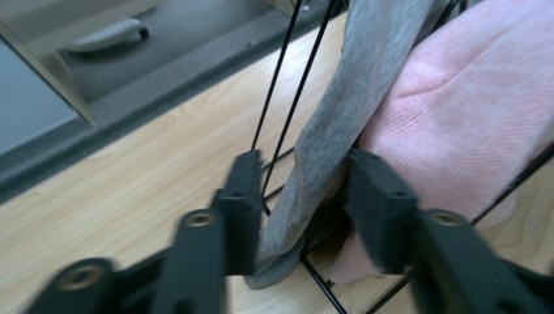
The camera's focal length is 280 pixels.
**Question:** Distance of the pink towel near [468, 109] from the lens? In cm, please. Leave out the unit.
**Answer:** 9.4

